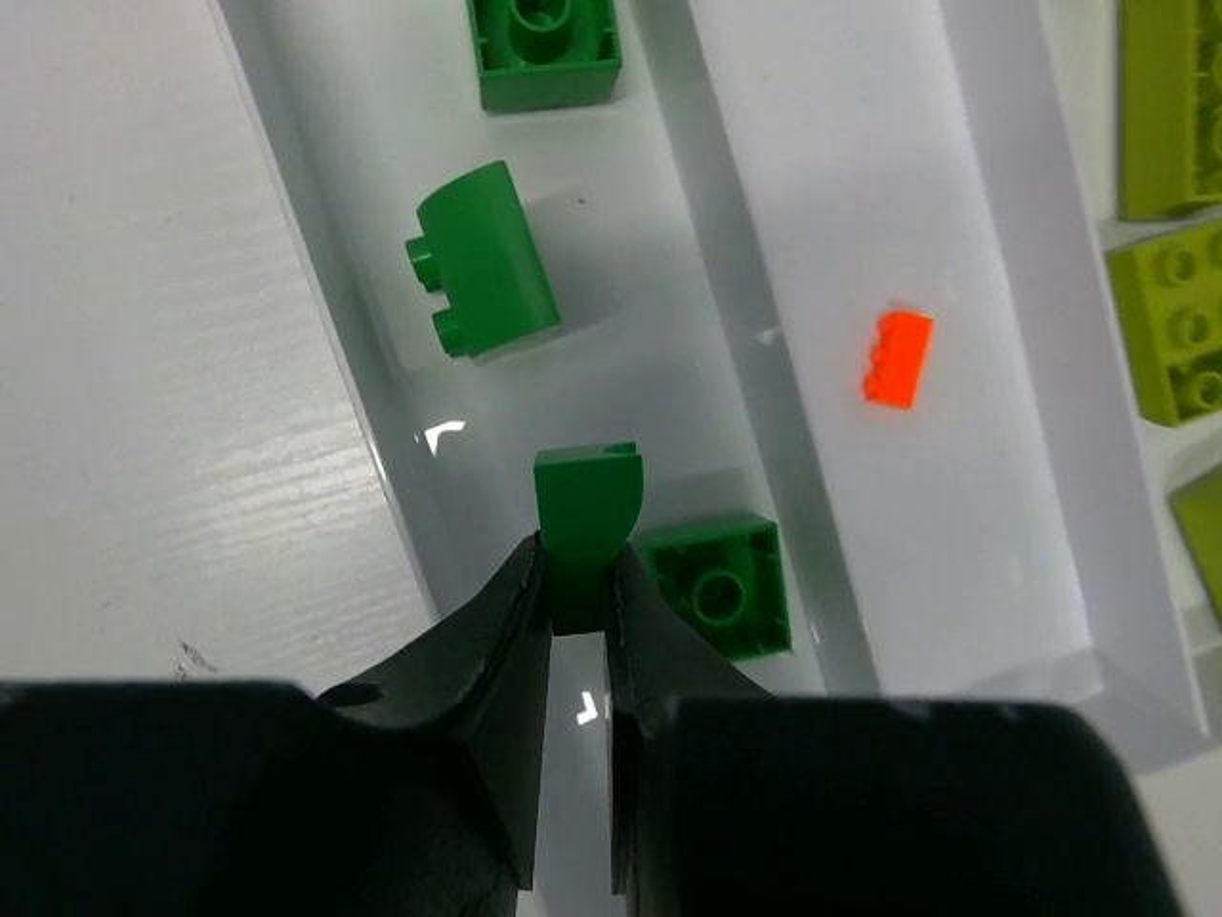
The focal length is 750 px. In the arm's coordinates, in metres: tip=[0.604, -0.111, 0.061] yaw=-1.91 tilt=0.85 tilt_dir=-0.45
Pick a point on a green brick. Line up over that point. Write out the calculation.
Green brick: at (1169, 276)
Spot straight below the gripper: (578, 552)
Gap right in the image ≈ 0.147 m
Gap up in the image ≈ 0.065 m
Image right, in the arm's axes = (cos(yaw), sin(yaw)) = (cos(-1.91), sin(-1.91)) = (-0.333, -0.943)
Image up, in the arm's axes = (-sin(yaw), cos(yaw)) = (0.943, -0.333)
Move = gap right × image right + gap up × image up = 0.147 × (-0.333, -0.943) + 0.065 × (0.943, -0.333) = (0.012, -0.160) m
New position = tip + move = (0.604, -0.111) + (0.012, -0.160) = (0.616, -0.271) m
Distance to move = √(0.012² + (-0.160)²) = 0.160 m
Lined up already (within 0.02 m)? 0.160 ≥ 0.02, so no
